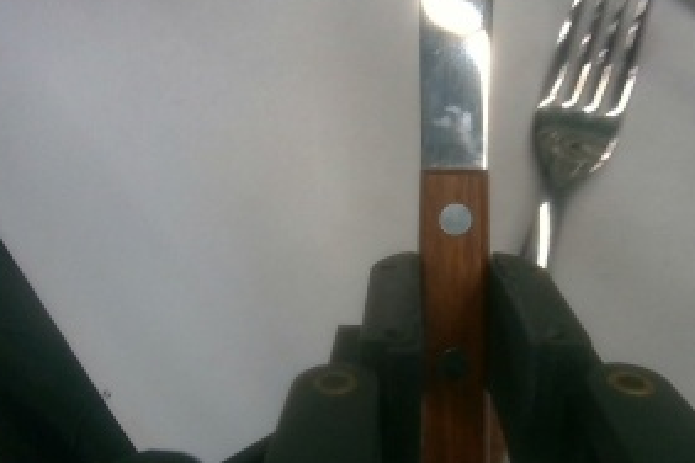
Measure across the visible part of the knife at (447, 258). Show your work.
Actual size ≈ 1.0 cm
Edges: (423, 258), (487, 258)
Size in pixels = 487 − 423 = 64 px
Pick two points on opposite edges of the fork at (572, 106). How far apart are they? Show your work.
Actual size ≈ 2.4 cm
Edges: (542, 98), (620, 121)
Size in pixels = √((620 − 542)² + (121 − 98)²) = 81 px
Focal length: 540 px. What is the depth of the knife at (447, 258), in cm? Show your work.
Depth = focal length × actual size ÷ size in pixels = 540 × 1.0 ÷ 64 = 8.4 cm
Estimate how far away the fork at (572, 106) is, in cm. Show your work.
Depth = focal length × actual size ÷ size in pixels = 540 × 2.4 ÷ 81 = 16.0 cm
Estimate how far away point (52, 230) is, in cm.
18.3
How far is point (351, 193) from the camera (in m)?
0.167
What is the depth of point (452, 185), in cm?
8.8
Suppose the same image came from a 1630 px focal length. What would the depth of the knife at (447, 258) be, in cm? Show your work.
Depth = focal length × actual size ÷ size in pixels = 1630 × 1.0 ÷ 64 = 25.5 cm
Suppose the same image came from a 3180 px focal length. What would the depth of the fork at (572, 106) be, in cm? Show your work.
Depth = focal length × actual size ÷ size in pixels = 3180 × 2.4 ÷ 81 = 94.2 cm
